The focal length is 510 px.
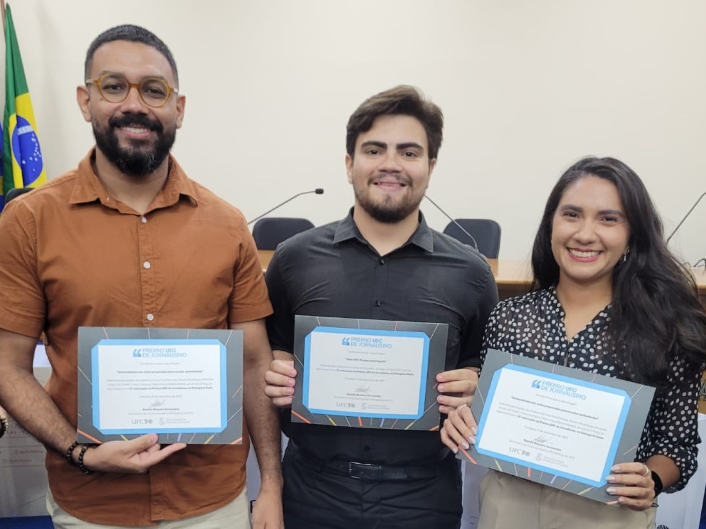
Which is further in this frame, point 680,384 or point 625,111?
point 625,111

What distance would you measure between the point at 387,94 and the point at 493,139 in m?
3.88

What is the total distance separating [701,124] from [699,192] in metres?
0.66

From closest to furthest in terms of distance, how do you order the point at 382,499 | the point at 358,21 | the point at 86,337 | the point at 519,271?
the point at 86,337
the point at 382,499
the point at 519,271
the point at 358,21

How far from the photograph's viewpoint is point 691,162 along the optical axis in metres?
5.06

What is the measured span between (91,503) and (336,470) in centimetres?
65

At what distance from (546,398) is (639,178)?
0.65 metres

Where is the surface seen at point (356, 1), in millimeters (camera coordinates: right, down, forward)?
(33, -2536, 4880)

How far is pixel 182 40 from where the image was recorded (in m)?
4.86

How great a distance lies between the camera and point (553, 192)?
59.4 inches

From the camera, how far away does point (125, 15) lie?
4.81m

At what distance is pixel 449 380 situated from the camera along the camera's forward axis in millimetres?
1413

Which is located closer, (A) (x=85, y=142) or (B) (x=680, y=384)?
(B) (x=680, y=384)

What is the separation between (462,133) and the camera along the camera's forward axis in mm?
5116

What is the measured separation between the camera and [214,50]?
4900 millimetres

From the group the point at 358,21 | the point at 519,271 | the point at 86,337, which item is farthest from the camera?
the point at 358,21

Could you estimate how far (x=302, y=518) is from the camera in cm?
149

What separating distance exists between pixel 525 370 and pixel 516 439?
0.18 metres

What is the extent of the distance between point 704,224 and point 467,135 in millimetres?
2534

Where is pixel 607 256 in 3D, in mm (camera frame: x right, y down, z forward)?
(684, -23, 1375)

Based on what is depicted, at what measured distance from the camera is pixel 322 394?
4.63 ft

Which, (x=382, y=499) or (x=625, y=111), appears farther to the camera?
(x=625, y=111)

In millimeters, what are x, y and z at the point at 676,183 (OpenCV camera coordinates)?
(3219, -812, 5107)
